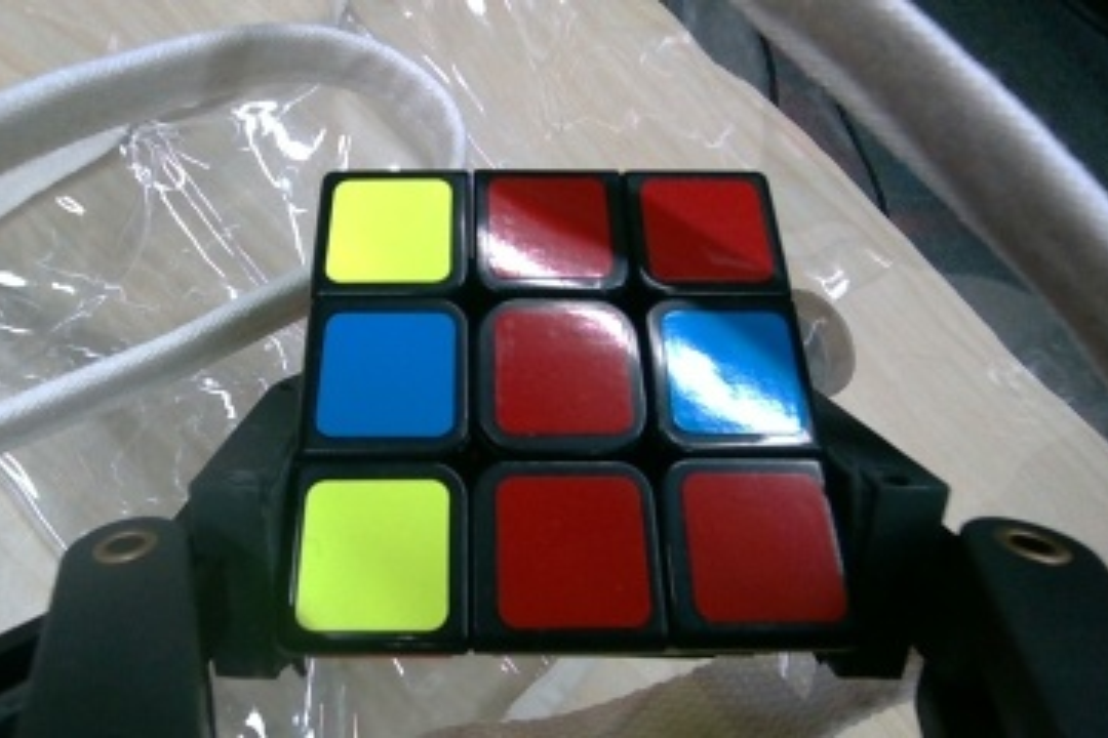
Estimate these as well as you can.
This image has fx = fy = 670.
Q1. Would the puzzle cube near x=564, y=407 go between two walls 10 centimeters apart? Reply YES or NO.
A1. YES

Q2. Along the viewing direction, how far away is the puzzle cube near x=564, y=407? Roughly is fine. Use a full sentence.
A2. From the viewpoint of this photo, the puzzle cube near x=564, y=407 is 8 centimeters away.

